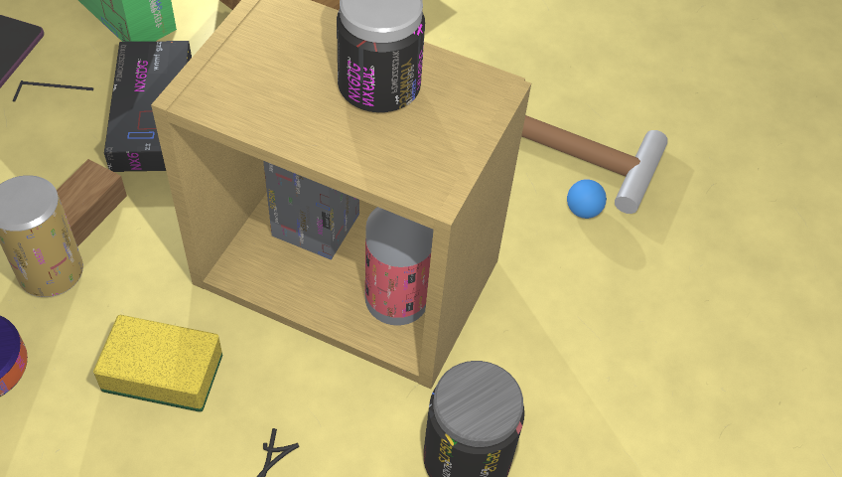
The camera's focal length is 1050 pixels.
what's the real distance the bottle at (396, 267) to the ball at (586, 199)
[A] 57.6 centimeters
[B] 26.5 centimeters
[C] 12.2 centimeters
[B]
what's the real distance the box at (134, 100) to the spot at pixel (159, 169)
[A] 2.2 centimeters
[B] 8.7 centimeters
[C] 17.3 centimeters
[D] 4.3 centimeters
[B]
what's the real distance the block at (90, 198) to the spot at pixel (211, 384)
[A] 57.9 centimeters
[B] 24.8 centimeters
[C] 37.8 centimeters
[B]
what's the real distance the spot at pixel (456, 43) to the spot at pixel (366, 317)
[A] 42.5 centimeters
[B] 81.0 centimeters
[A]
what's the real distance the spot at pixel (130, 159) to the spot at pixel (443, 36)
[A] 15.5 centimeters
[B] 42.0 centimeters
[C] 25.5 centimeters
[B]
